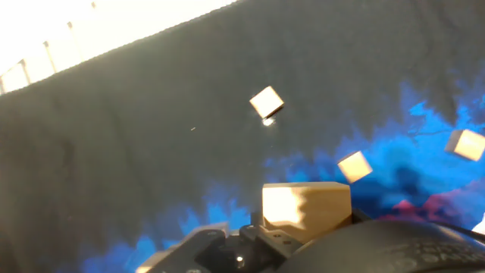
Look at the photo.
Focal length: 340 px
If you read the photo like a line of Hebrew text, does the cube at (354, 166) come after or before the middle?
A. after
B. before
B
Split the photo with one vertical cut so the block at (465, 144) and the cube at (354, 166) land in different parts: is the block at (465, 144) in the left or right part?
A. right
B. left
A
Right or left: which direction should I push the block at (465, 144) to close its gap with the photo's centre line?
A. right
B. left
B
